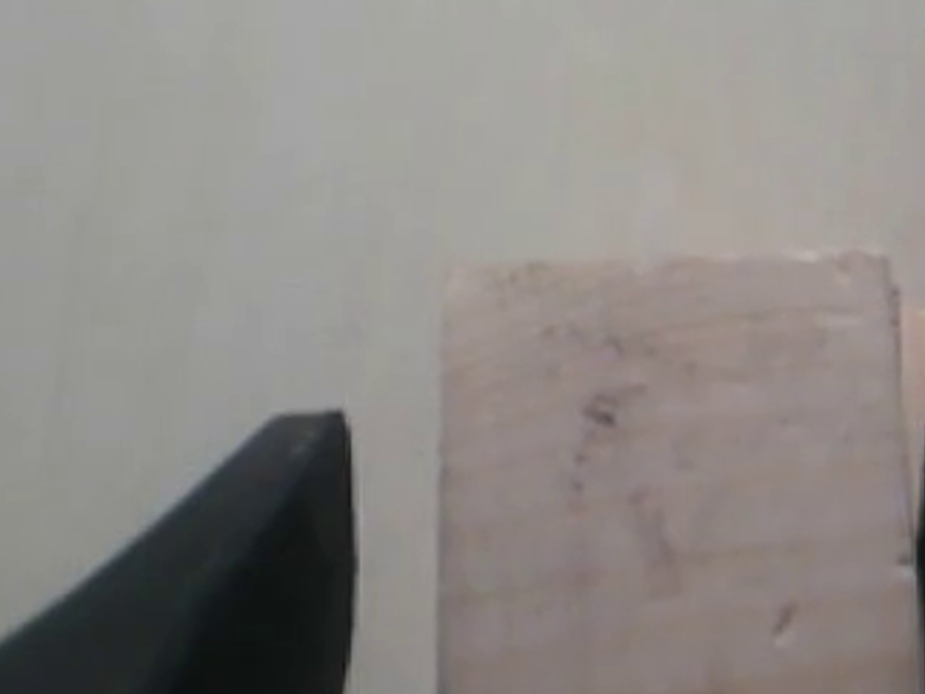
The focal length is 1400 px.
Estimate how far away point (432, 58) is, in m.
0.388
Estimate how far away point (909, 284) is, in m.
0.354
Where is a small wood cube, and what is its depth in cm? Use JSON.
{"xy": [680, 489], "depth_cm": 11.9}
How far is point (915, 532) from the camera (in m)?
0.119
